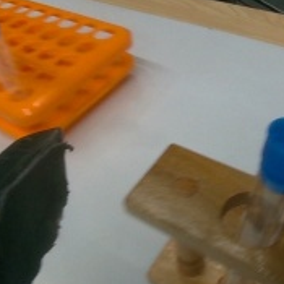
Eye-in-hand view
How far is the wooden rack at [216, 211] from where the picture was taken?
around 12.7 cm
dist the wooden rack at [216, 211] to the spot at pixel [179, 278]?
around 7.3 cm
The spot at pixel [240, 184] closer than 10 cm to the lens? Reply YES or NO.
NO
